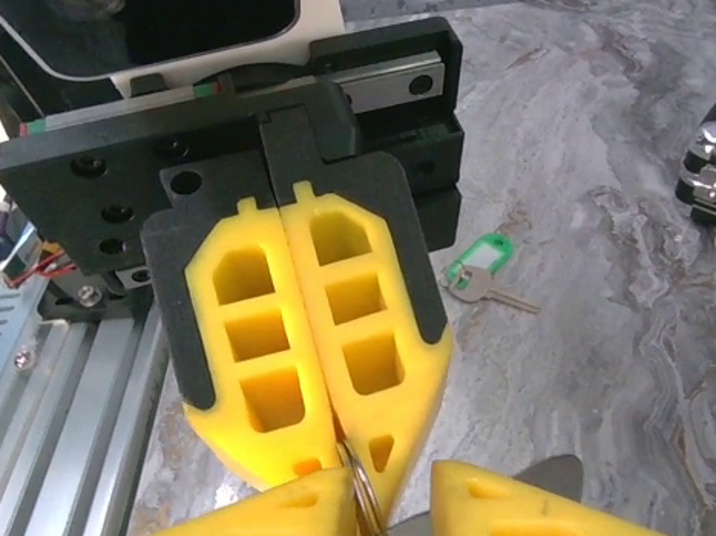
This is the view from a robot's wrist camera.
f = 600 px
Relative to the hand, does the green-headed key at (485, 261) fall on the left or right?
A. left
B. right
B.
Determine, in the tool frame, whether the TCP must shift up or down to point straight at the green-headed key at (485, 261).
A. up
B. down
B.
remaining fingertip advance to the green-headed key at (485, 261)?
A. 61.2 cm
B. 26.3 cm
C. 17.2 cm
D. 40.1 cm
B.
